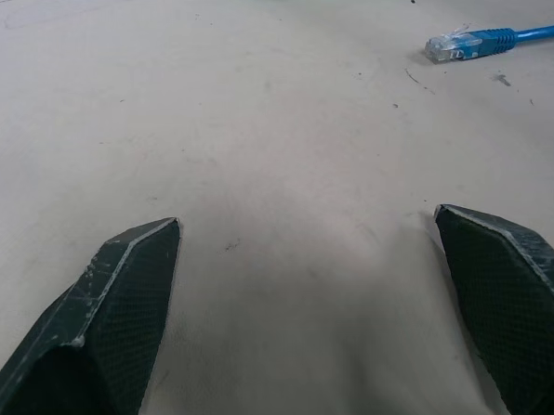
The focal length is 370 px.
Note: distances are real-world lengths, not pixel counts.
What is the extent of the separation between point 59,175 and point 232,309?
0.249ft

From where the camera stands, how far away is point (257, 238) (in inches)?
4.18

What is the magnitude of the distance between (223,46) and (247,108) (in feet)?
0.150

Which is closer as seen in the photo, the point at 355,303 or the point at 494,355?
the point at 494,355

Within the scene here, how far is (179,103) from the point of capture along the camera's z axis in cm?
14.1

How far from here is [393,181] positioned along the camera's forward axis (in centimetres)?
11.7

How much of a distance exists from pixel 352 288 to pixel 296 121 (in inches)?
2.61

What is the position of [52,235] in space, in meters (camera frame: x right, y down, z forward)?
(-0.065, 0.008, 0.105)

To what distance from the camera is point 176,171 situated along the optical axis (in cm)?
12.1

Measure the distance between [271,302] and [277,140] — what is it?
6.0cm

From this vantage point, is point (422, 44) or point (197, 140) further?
point (422, 44)

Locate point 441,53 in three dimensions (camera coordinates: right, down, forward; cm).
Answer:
(6.9, -6.6, 15.3)

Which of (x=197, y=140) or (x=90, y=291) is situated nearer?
(x=90, y=291)

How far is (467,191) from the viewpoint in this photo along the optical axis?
114mm

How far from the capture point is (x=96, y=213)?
110 mm

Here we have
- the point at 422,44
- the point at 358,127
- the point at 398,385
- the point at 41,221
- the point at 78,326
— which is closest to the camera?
the point at 78,326

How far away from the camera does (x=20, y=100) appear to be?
14.2 cm

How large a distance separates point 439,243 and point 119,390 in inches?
3.43

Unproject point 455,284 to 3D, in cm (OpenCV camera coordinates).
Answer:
(4.4, 1.9, 9.0)

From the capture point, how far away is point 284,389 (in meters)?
0.080

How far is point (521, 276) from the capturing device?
6.6 centimetres

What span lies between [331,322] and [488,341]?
0.111ft

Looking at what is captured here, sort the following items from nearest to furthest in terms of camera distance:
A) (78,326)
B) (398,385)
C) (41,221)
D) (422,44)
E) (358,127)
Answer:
1. (78,326)
2. (398,385)
3. (41,221)
4. (358,127)
5. (422,44)
